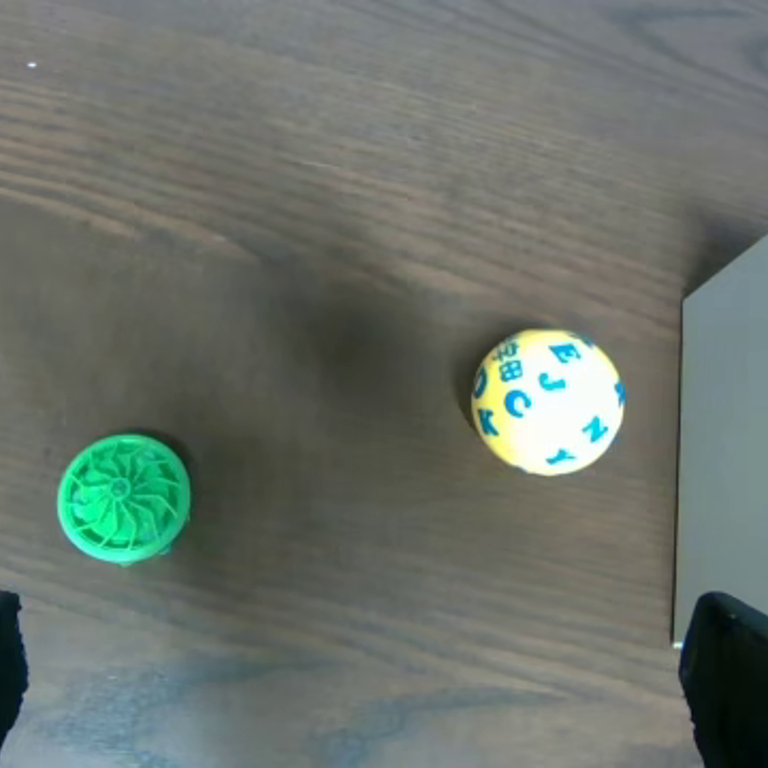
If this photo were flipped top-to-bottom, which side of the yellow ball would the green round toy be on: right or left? left
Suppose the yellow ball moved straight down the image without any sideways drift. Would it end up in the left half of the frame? no
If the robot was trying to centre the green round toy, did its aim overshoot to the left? no
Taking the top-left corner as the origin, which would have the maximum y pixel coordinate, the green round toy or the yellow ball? the green round toy
